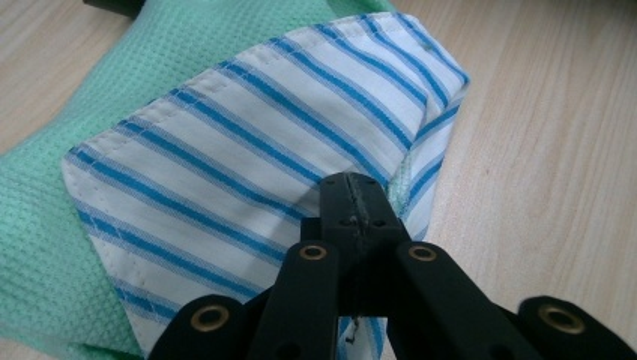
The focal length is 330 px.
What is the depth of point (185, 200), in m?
0.096
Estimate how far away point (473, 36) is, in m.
0.157
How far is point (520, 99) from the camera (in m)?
0.149
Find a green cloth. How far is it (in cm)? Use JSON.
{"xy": [62, 315], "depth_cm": 8.3}
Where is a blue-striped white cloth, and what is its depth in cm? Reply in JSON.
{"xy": [332, 101], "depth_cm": 10.3}
